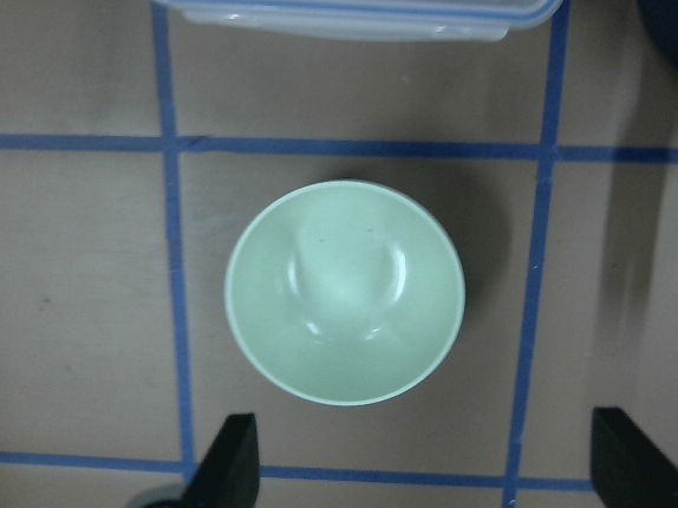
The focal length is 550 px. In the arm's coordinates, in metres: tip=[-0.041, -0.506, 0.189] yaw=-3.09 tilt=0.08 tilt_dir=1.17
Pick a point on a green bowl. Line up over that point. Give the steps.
Green bowl: pixel (345, 280)
Spot straight below the gripper: (412, 265)
Offset right in the image ≈ -0.044 m
Offset up in the image ≈ -0.012 m
Image right, in the arm's axes = (cos(yaw), sin(yaw)) = (cos(-3.09), sin(-3.09)) = (-0.999, -0.052)
Image up, in the arm's axes = (-sin(yaw), cos(yaw)) = (0.052, -0.999)
Move = offset right * image right + offset up * image up = -0.044 * (-0.999, -0.052) + (-0.012) * (0.052, -0.999) = (0.043, 0.014) m
New position = tip + move = (-0.041, -0.506) + (0.043, 0.014) = (0.002, -0.492) m
Distance to move = sqrt(0.043^2 + 0.014^2) = 0.045 m
Lined up already (within 0.02 m)? 0.045 >= 0.02, so no
